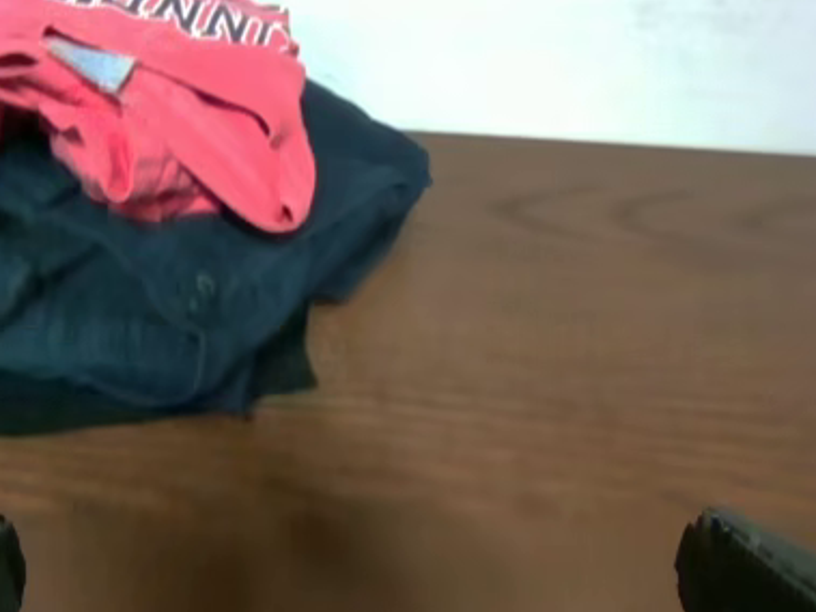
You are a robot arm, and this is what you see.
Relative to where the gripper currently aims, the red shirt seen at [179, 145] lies 2.9 inches left and 0.1 inches up.
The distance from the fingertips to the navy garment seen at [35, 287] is 9.9 inches.
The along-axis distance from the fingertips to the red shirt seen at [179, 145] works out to 8.8 inches.
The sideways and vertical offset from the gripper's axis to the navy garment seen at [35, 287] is 5.4 inches left and 2.2 inches down.
